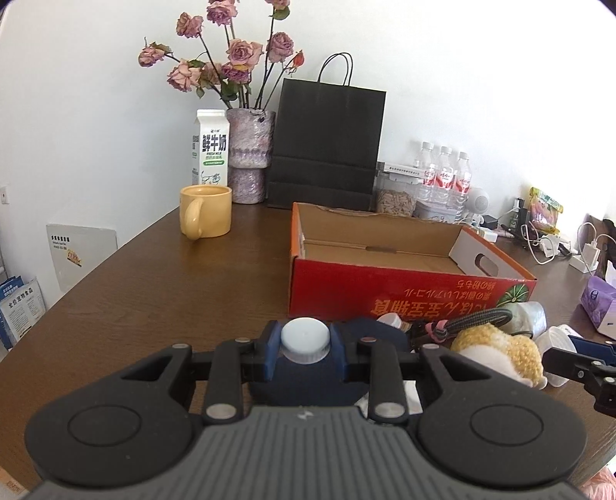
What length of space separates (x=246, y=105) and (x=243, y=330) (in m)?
0.54

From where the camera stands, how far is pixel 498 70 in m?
0.60

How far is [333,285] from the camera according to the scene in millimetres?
275

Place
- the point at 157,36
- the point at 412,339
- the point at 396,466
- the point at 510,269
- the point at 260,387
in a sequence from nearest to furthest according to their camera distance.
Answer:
the point at 396,466
the point at 260,387
the point at 412,339
the point at 510,269
the point at 157,36

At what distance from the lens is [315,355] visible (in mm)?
128

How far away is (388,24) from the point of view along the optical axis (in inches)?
22.85

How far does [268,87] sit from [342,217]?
1.448ft

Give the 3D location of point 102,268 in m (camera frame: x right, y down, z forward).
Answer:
(-0.288, 0.016, 0.333)

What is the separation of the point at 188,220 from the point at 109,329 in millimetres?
215

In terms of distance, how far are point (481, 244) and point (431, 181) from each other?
357 millimetres

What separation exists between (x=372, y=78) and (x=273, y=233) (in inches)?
20.26

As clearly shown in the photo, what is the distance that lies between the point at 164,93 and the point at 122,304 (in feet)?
2.25

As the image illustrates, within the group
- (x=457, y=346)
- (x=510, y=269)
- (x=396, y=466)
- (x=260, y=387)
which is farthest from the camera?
(x=510, y=269)

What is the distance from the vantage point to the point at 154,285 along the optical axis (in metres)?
0.32

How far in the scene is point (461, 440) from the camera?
0.147ft

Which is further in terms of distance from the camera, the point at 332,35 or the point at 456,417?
the point at 332,35

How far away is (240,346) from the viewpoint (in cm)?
9.9

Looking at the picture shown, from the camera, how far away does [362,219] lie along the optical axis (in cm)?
47.9

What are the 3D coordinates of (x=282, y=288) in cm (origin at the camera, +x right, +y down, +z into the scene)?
(-3.0, 3.9, 35.4)

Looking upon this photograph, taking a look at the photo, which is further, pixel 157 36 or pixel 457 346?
pixel 157 36

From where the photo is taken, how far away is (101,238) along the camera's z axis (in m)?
0.84

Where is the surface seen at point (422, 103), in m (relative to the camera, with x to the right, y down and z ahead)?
(0.325, -0.430, 0.676)
